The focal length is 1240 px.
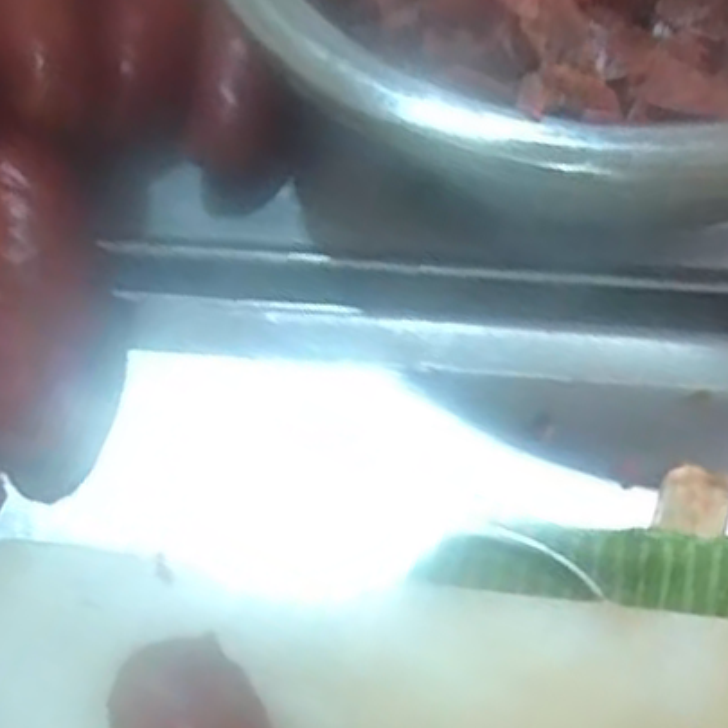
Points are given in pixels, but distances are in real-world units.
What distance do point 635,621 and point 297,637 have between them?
9.8 cm

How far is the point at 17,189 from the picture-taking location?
16.53 inches

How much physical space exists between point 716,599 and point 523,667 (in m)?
0.063

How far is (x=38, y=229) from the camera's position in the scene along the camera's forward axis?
419 millimetres

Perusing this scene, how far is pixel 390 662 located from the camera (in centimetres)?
36.2

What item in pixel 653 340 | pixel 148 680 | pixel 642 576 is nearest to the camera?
pixel 148 680

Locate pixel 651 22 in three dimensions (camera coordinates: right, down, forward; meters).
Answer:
(0.089, -0.106, 0.373)

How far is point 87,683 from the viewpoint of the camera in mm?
372

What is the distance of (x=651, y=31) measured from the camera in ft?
1.220

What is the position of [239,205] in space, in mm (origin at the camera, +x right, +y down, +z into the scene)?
(-44, -57, 453)

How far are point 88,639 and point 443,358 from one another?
0.145 m

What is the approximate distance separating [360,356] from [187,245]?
72 millimetres

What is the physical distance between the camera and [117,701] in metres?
0.331

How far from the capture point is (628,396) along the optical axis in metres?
0.421

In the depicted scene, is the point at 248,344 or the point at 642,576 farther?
the point at 248,344

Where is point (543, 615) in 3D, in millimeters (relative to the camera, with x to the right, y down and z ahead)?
(53, 73, 360)

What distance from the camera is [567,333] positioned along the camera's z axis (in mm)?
419

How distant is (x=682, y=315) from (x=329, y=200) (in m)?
0.133

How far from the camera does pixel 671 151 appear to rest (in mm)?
319

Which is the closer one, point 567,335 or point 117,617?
point 117,617

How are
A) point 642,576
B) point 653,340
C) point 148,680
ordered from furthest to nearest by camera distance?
point 653,340
point 642,576
point 148,680

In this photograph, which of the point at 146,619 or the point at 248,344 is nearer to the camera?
the point at 146,619

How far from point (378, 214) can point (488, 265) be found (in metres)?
0.050
